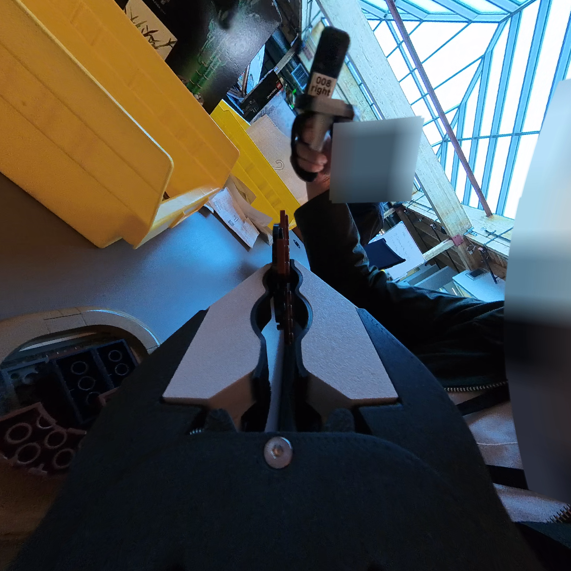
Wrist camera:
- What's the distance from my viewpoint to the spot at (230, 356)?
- approx. 3.0 in
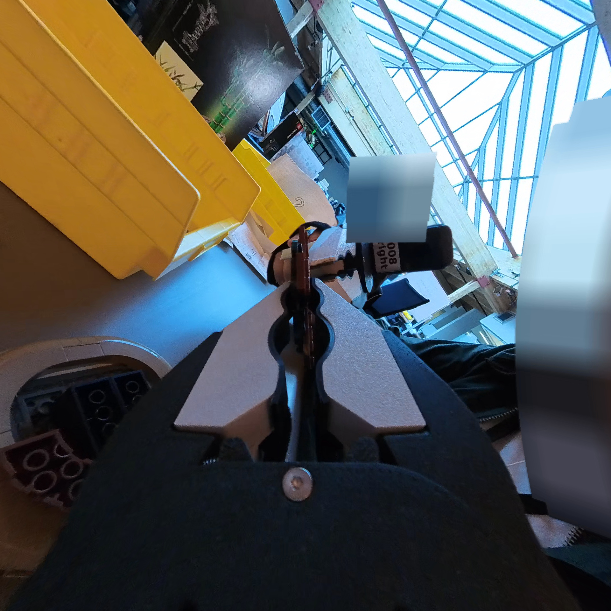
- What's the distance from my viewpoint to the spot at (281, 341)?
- approx. 4.2 in
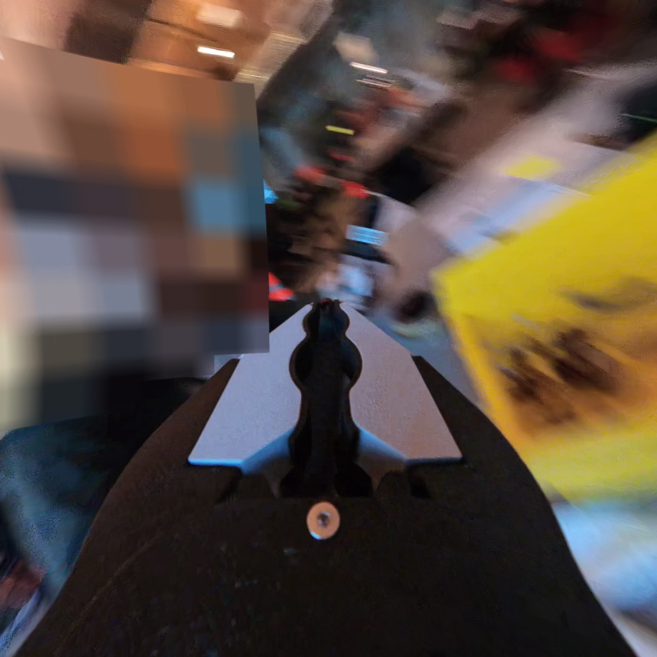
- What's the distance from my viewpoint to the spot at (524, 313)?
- approx. 12.9 in
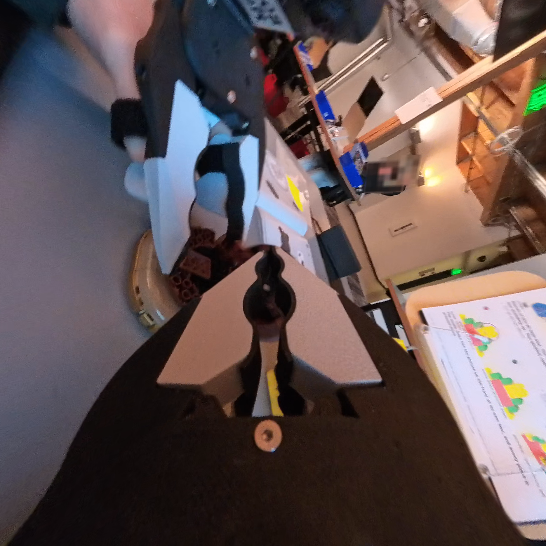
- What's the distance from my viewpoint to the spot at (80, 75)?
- approx. 7.0 in
